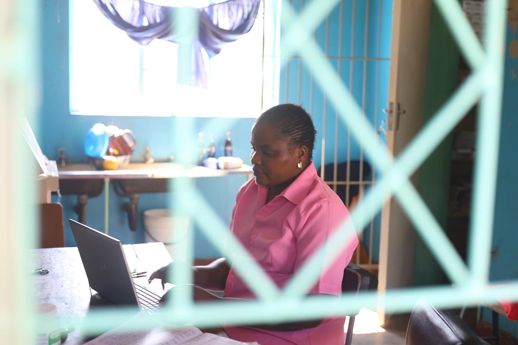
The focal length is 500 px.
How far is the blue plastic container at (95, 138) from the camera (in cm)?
375.0
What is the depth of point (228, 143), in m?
4.27
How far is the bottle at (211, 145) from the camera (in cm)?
416.8
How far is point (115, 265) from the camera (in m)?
1.29
